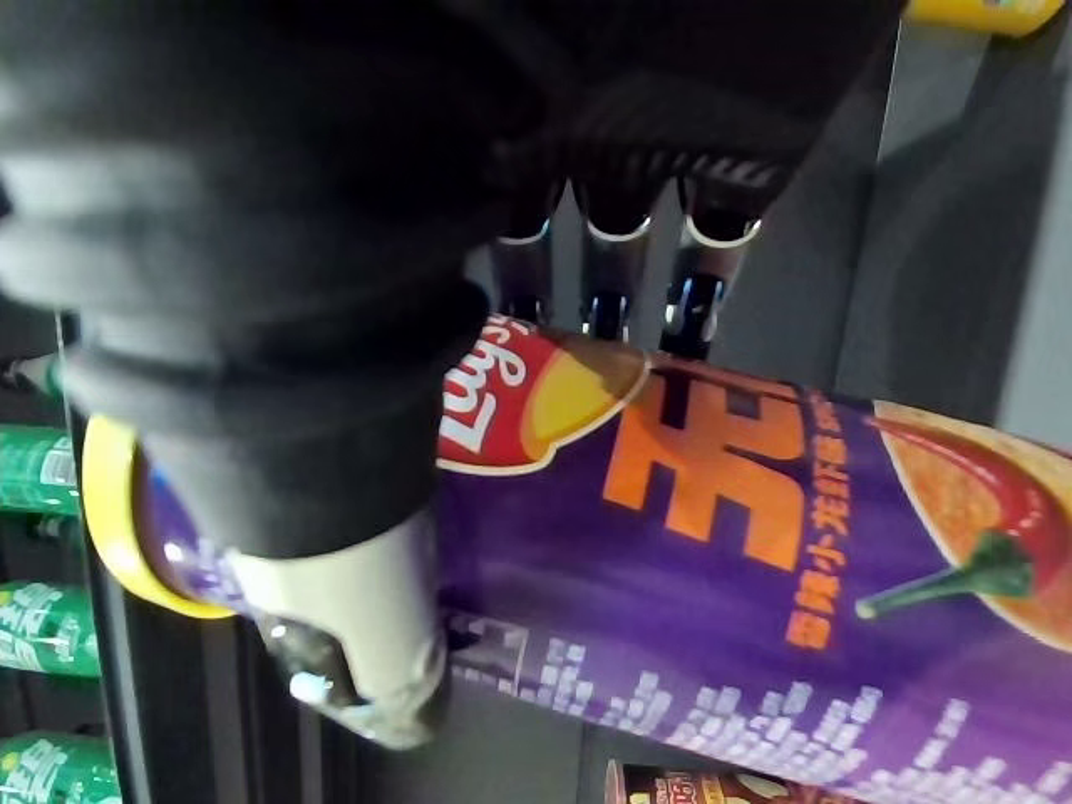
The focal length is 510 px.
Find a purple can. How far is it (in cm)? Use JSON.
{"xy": [752, 553], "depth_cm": 9.2}
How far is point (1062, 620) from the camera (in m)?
0.09
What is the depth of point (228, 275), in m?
0.04
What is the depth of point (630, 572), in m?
0.09
